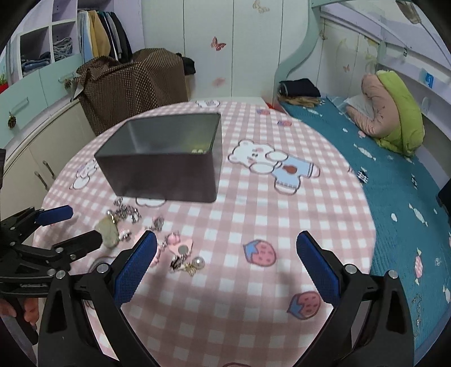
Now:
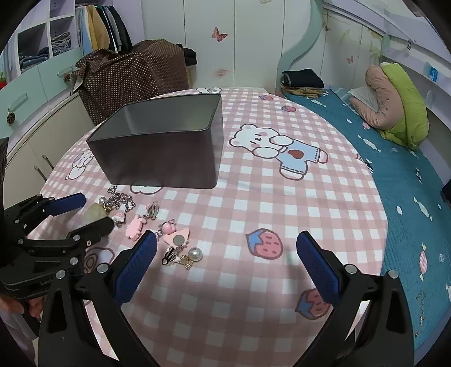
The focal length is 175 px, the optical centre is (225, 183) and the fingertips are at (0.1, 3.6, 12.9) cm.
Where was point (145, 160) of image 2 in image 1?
[151, 177]
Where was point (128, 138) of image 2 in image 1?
[133, 156]
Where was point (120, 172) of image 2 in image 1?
[125, 185]
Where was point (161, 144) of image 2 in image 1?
[164, 161]
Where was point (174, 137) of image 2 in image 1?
[177, 156]
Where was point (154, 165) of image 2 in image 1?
[158, 180]
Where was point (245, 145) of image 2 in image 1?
[243, 161]
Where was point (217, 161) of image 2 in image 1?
[217, 177]
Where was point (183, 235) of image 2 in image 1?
[187, 245]
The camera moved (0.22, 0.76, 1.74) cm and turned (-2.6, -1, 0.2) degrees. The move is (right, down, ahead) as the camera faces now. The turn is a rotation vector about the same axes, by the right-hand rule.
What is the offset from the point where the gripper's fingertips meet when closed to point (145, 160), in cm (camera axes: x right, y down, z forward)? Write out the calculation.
Same point in image 1: (151, 177)
Lens distortion: small
With the camera's turn undone = (151, 177) rotated by (2.6, 1, -0.2) degrees = (154, 169)
Parallax in x = 154 − 145 = 9 px, too small to triangulate
Depth by eye ≈ 15.6 cm
Right of the camera ≈ -7.7 cm
Down from the camera ≈ -2.2 cm
Offset = (right, down, depth) − fingertips = (-7.7, -2.2, 15.6) − (0.1, 3.6, 12.9) = (-7.8, -5.8, 2.7) cm
Between the fingers? no
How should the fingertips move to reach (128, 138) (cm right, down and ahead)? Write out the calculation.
Same point in image 1: (133, 156)
Lens distortion: too large to triangulate
Depth by eye ≈ 13.7 cm
Right of the camera ≈ -8.8 cm
Down from the camera ≈ -4.1 cm
Offset = (right, down, depth) − fingertips = (-8.8, -4.1, 13.7) − (0.1, 3.6, 12.9) = (-8.9, -7.7, 0.8) cm
Between the fingers? no
